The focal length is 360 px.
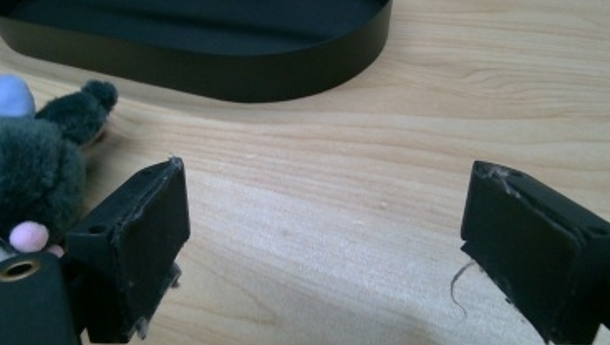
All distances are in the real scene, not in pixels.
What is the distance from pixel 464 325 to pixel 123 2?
0.993 ft

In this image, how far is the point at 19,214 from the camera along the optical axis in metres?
0.115

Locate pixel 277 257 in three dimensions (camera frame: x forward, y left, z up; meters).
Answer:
(0.136, 0.010, -0.032)

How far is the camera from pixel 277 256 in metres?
0.137

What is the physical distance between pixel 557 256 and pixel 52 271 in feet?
0.289

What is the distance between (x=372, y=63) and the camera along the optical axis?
0.682ft

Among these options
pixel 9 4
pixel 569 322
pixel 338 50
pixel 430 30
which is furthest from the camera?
pixel 9 4

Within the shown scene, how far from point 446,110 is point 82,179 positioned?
16.7 cm

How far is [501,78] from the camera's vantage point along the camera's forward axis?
0.193 m

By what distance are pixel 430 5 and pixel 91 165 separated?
0.230m

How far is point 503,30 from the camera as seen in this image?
0.222 metres

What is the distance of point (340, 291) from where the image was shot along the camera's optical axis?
5.01 inches

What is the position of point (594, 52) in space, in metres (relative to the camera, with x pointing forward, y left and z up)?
(0.202, -0.161, 0.067)

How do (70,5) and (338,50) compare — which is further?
(70,5)

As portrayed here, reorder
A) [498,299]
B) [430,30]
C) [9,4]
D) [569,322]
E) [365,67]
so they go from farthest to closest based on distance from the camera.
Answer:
1. [9,4]
2. [430,30]
3. [365,67]
4. [498,299]
5. [569,322]

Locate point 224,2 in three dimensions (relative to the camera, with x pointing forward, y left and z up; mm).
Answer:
(260, 59, 124)

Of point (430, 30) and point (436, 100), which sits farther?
point (430, 30)

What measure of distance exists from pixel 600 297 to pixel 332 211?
9.2 cm

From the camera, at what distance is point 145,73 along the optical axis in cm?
19.9

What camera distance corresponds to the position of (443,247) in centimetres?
13.5

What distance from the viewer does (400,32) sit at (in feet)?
0.746

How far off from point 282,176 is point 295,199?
1.4cm

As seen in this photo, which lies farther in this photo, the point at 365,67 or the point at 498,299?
the point at 365,67
